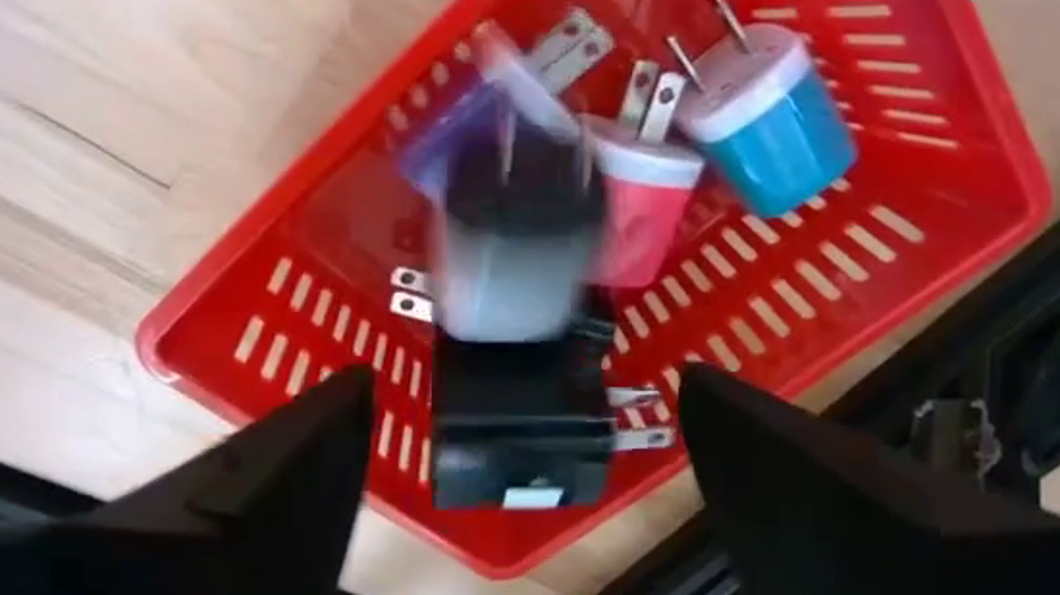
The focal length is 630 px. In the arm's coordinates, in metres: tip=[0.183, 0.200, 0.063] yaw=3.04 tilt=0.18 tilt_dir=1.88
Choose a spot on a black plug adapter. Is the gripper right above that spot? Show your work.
Black plug adapter: pixel (521, 445)
Going straight down, the gripper lands at: (524, 339)
Gap right in the picture ≈ -0.001 m
Gap up in the picture ≈ -0.015 m
Picture right, in the arm's axes = (cos(yaw), sin(yaw)) = (cos(3.04), sin(3.04)) = (-0.995, 0.101)
Picture up, in the arm's axes = (-sin(yaw), cos(yaw)) = (-0.101, -0.995)
Move = gap right * picture right + gap up * picture up = -0.001 * (-0.995, 0.101) + (-0.015) * (-0.101, -0.995) = (0.003, 0.015) m
Goal = tip + move = (0.183, 0.200) + (0.003, 0.015) = (0.186, 0.215) m
Length of the move = sqrt(0.003^2 + 0.015^2) = 0.015 m
Lined up (within 0.02 m)? 0.015 < 0.02, so yes
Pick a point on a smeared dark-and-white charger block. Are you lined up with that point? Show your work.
Smeared dark-and-white charger block: pixel (515, 251)
Going straight down, the gripper lands at: (524, 339)
Gap right in the picture ≈ -0.002 m
Gap up in the picture ≈ 0.019 m
Picture right, in the arm's axes = (cos(yaw), sin(yaw)) = (cos(3.04), sin(3.04)) = (-0.995, 0.101)
Picture up, in the arm's axes = (-sin(yaw), cos(yaw)) = (-0.101, -0.995)
Move = gap right * picture right + gap up * picture up = -0.002 * (-0.995, 0.101) + 0.019 * (-0.101, -0.995) = (0.000, -0.019) m
Goal = tip + move = (0.183, 0.200) + (0.000, -0.019) = (0.183, 0.181) m
Length of the move = sqrt(0.000^2 + (-0.019)^2) = 0.019 m
Lined up (within 0.02 m)? 0.019 < 0.02, so yes
